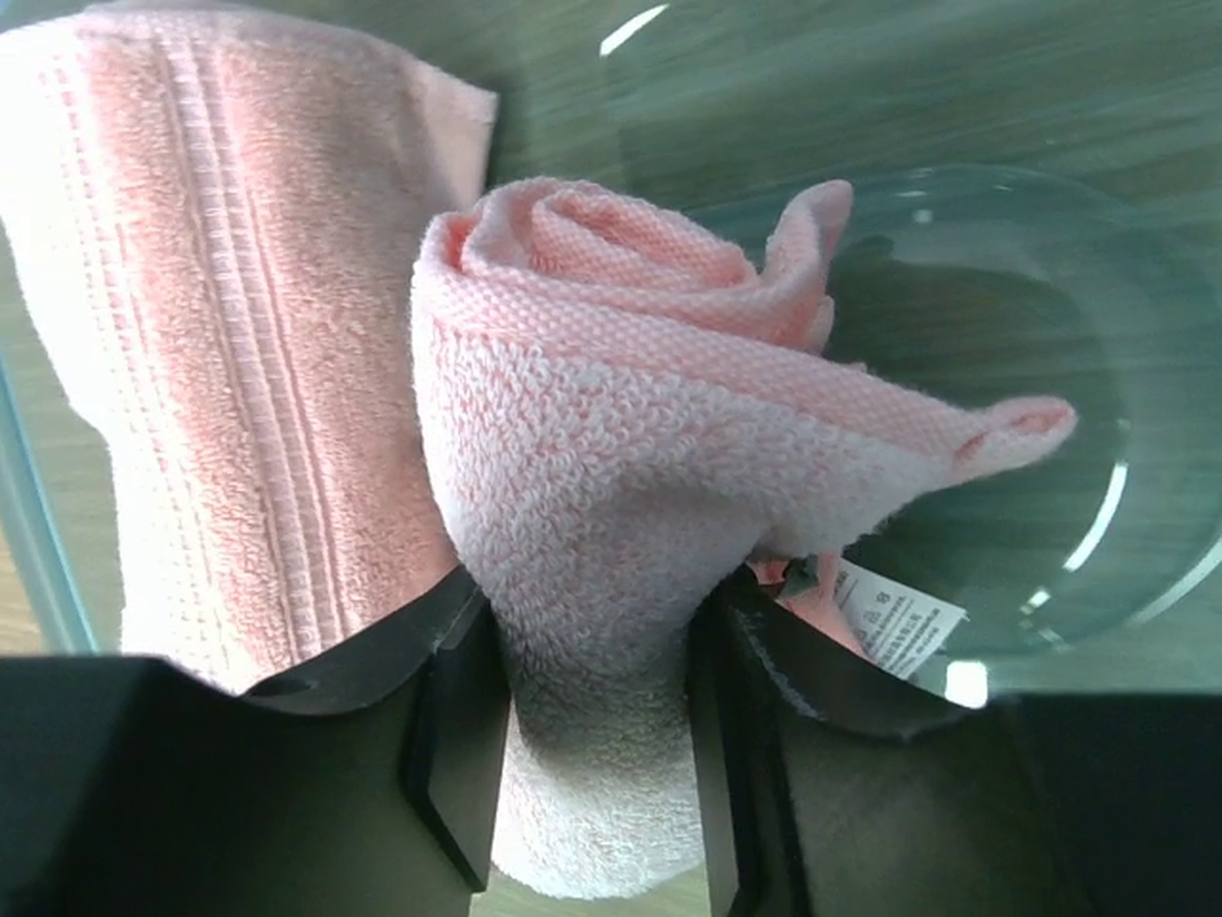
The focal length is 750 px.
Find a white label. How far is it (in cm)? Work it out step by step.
Pixel: (902, 625)
Edge pixels: (841, 606), (940, 647)
Size in pixels = sqrt((940 - 841)^2 + (647 - 606)^2) = 107 px
True size: about 2.3 cm
Distance = focal length * true size / size in pixels = 750 * 2.3 / 107 = 16.1 cm
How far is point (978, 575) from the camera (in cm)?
15.3
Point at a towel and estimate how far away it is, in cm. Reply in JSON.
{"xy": [638, 421], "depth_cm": 8.2}
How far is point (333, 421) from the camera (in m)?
0.147
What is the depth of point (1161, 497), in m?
0.133
